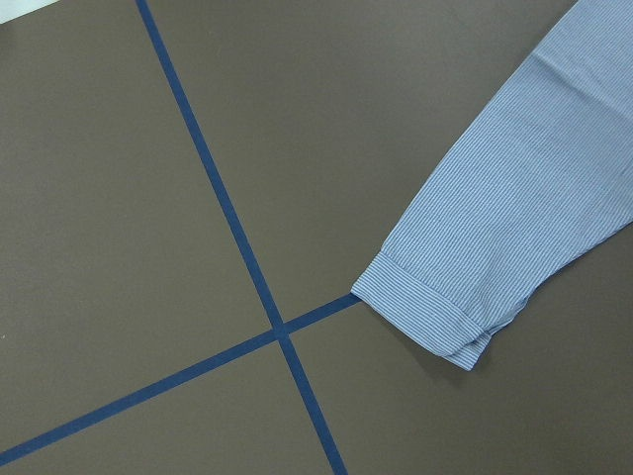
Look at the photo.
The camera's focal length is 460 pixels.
Q1. In the actual world, pixel (427, 383) is how far from pixel (578, 453)?
A1. 126 millimetres

Q2. What distance is pixel (420, 347) from the camera at?
A2. 382 millimetres

Q3. distance camera pixel (427, 383)
A3. 375 millimetres

Q4. need distance pixel (528, 323) to pixel (488, 178)
A4. 129 millimetres

Q5. farther from camera: pixel (578, 453) or pixel (336, 94)?
A5. pixel (336, 94)

Q6. Does the gap between the lens and pixel (528, 323) exceed 720 millimetres? Write 1 for yes and 0 for no.
A6. 0

Q7. How far from the camera would you say pixel (488, 178) is?
A7. 410 millimetres

